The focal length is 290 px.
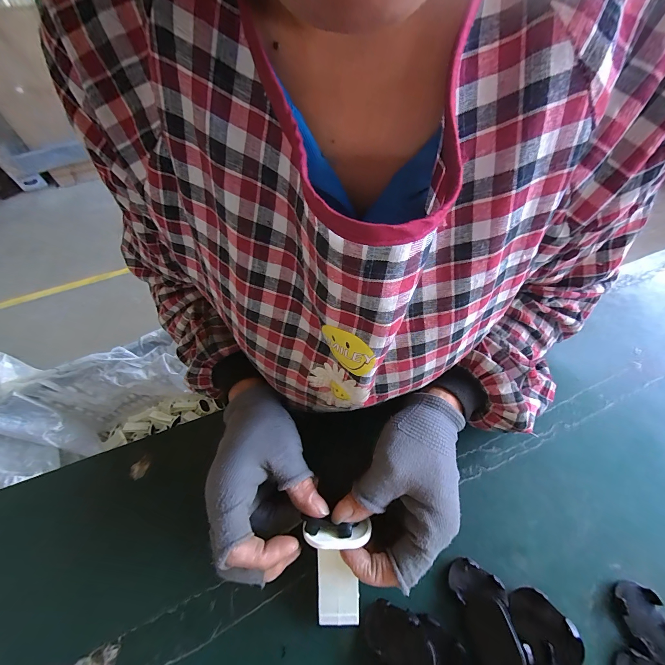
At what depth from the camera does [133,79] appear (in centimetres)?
15.6

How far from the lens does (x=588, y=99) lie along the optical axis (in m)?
0.120

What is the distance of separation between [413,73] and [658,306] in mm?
469

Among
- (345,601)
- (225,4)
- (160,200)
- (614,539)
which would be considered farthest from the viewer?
(614,539)

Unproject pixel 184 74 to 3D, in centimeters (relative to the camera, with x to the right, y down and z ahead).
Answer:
(-6.7, -11.6, 13.1)

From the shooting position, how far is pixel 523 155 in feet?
0.426

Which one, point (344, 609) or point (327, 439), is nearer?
point (344, 609)

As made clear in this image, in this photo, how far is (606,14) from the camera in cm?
10.7

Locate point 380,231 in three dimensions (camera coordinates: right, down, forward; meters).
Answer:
(0.017, -0.036, 0.103)

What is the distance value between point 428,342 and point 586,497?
22.5 cm

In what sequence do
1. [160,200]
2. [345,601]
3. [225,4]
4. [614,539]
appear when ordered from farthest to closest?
[614,539] > [345,601] > [160,200] > [225,4]

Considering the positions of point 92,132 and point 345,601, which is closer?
point 92,132

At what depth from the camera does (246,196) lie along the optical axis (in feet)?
0.503

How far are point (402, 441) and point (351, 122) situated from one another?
19.7cm

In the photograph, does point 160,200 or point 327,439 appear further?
point 327,439

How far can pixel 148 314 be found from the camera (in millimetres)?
1745

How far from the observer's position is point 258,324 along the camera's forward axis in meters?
0.202

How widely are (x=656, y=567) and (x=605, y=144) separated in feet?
1.038

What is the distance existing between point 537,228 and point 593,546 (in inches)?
10.48

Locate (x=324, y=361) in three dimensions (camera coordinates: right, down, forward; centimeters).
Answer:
(-0.5, 2.0, 20.5)

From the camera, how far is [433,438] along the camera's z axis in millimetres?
211

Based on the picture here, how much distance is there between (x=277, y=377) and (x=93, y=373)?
2.359 ft

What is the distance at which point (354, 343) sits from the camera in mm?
163
